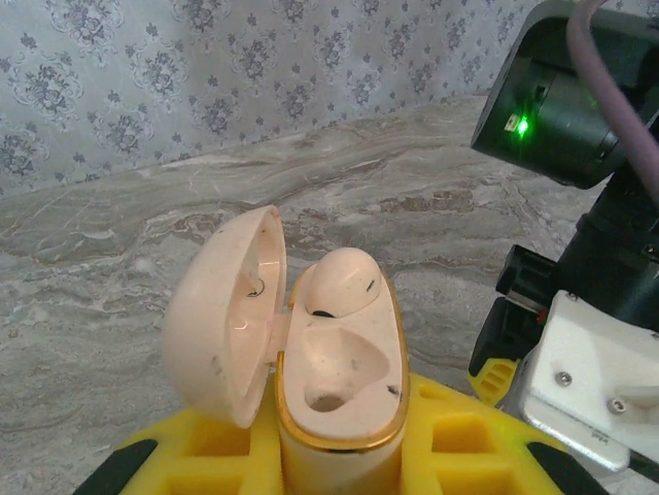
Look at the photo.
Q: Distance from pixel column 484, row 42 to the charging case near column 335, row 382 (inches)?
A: Approx. 30.7 inches
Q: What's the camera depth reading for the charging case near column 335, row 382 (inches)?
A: Approx. 2.7 inches
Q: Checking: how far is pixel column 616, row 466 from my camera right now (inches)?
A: Approx. 5.6 inches
